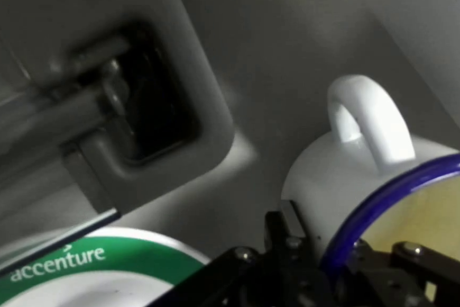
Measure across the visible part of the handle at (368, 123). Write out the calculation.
Actual size ≈ 3.5 cm
Opposite edges: (354, 75), (381, 168)
Size in the image = √((381 - 354)² + (168 - 75)²) = 97 px
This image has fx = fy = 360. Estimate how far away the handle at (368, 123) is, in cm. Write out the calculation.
Distance from the camera = focal length · actual size / size in the image = 360 · 3.5 / 97 = 13.0 cm
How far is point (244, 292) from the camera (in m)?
0.115
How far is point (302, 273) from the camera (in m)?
0.099
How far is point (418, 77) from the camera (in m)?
0.200
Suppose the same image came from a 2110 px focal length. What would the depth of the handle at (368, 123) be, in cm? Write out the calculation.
Distance from the camera = focal length · actual size / size in the image = 2110 · 3.5 / 97 = 76.1 cm
